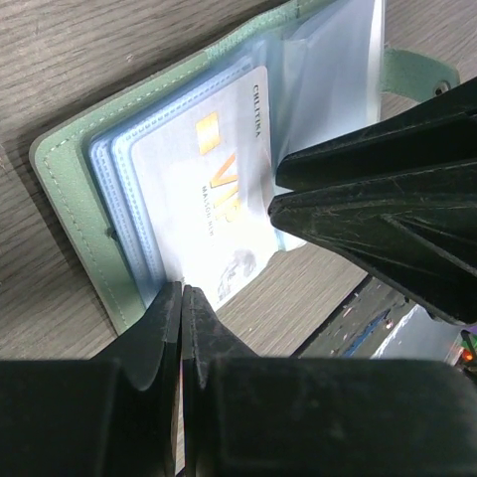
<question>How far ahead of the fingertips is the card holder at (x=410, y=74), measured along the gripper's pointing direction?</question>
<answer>0.091 meters</answer>
